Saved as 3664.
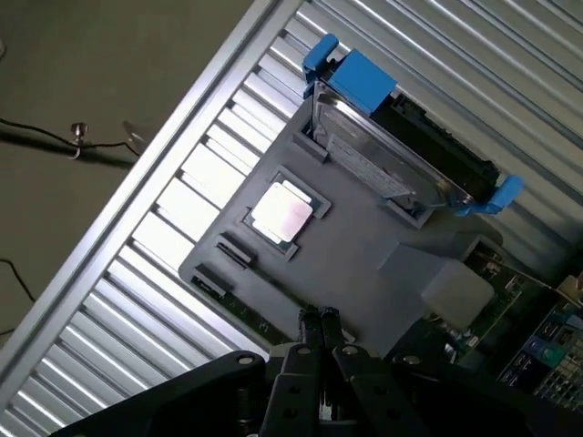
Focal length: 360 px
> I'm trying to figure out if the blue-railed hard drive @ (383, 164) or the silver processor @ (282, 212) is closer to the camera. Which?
The blue-railed hard drive sits closer.
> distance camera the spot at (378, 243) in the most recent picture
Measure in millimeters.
It's 316mm away.
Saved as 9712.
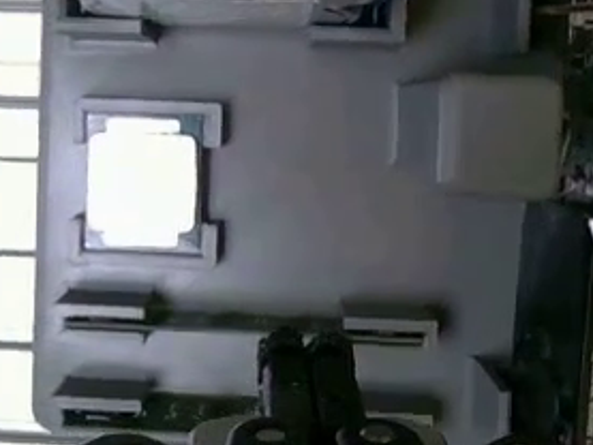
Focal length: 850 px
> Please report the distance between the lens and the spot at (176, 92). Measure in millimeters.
I'd say 329mm.
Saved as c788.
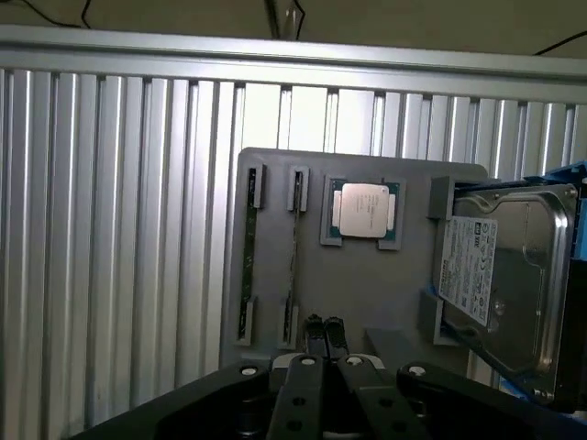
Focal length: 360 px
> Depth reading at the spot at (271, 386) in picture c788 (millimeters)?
It's 102mm away.
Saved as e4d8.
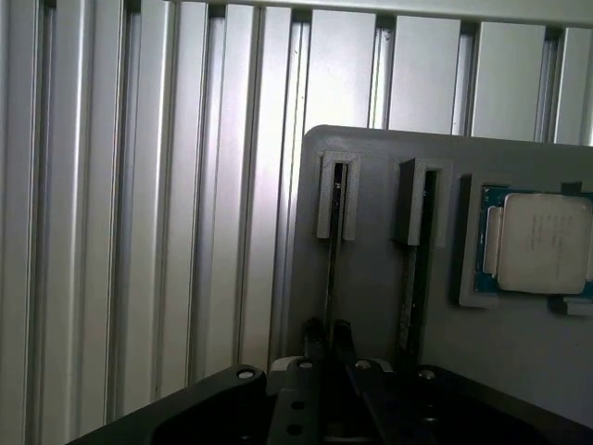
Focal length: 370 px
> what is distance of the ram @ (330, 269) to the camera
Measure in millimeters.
I'd estimate 160mm.
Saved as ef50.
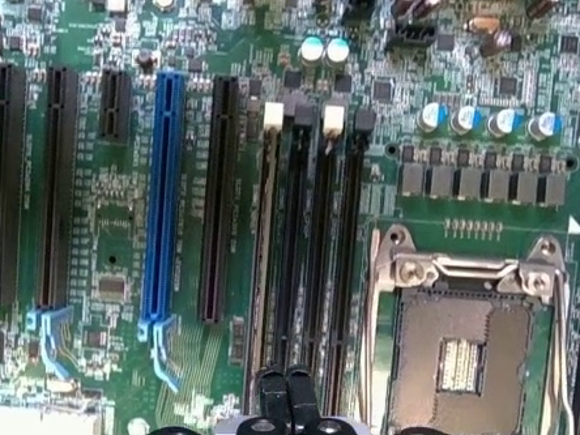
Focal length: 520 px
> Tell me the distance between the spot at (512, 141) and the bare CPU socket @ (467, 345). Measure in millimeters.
~78mm
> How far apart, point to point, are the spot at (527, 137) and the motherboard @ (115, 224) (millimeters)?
It's about 157mm.
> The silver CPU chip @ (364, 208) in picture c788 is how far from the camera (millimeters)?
It's about 286mm away.
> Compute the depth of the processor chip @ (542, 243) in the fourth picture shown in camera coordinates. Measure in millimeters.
The camera is 151mm from the processor chip @ (542, 243) in the fourth picture shown.
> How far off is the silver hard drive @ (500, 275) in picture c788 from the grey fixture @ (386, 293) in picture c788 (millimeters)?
roughly 117mm
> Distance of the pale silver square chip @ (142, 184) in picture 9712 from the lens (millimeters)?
Approximately 320mm.
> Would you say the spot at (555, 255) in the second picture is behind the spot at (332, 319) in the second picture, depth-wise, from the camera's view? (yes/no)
no
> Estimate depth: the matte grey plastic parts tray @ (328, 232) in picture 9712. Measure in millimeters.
About 337mm.
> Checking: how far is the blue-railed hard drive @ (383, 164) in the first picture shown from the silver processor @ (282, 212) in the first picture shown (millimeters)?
Estimated: 120mm.
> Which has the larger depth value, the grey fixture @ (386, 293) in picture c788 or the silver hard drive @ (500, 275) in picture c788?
I think the grey fixture.
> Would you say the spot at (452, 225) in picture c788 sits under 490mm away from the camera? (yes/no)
yes
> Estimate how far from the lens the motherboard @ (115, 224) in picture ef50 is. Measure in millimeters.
Looks like 192mm.
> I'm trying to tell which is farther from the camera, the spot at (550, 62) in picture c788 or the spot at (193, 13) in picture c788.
It's the spot at (193, 13) in picture c788.
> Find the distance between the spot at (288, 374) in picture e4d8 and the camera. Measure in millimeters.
Close to 103mm.
